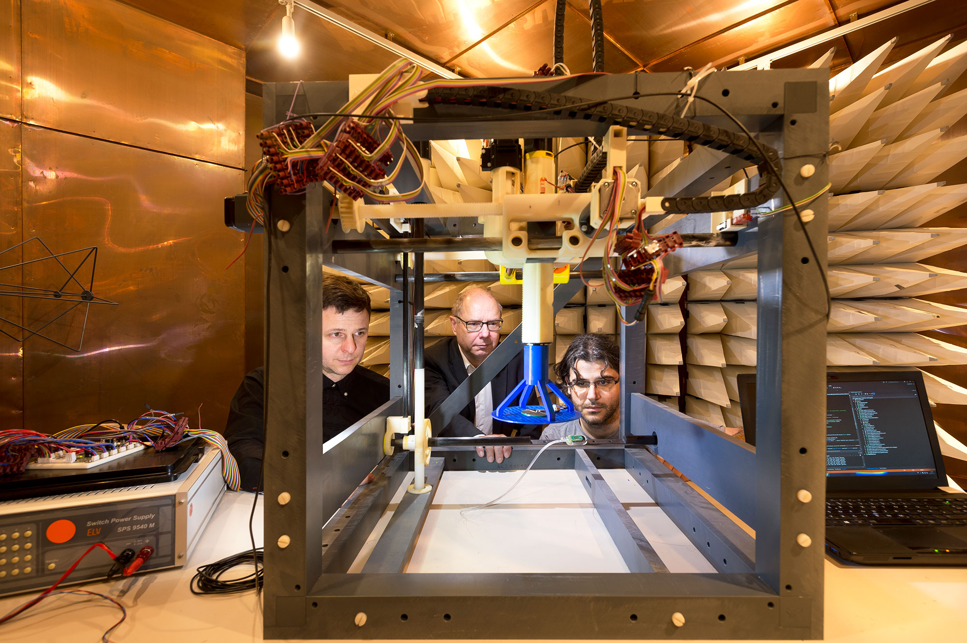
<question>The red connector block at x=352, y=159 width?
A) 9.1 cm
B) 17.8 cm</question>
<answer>A</answer>
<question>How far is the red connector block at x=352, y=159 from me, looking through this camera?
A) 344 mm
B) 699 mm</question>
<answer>B</answer>
